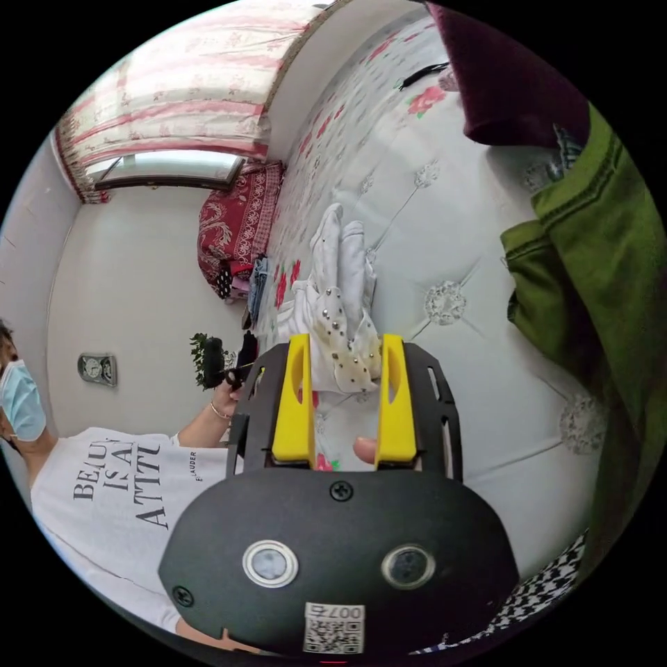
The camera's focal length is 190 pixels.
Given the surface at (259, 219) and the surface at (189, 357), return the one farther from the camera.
The surface at (189, 357).
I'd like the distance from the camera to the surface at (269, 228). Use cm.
159.4 cm.
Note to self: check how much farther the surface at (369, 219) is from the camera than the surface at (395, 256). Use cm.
5.5 cm.
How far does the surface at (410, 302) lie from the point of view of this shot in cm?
19.0 cm.
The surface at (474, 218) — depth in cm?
12.5 cm.
